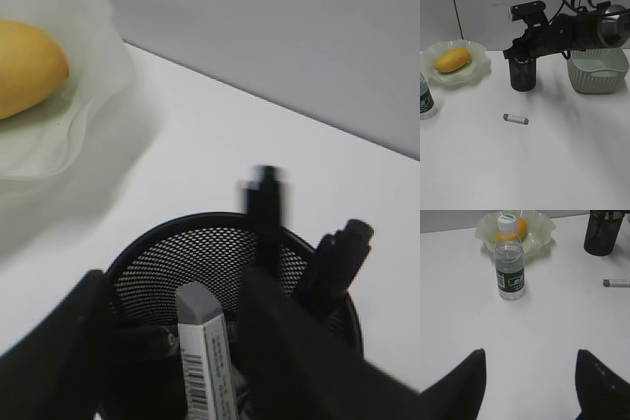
Do you know how far the fingertips are from the holder located at <159, 236>, in centimeters? Roughly 4.5 cm.
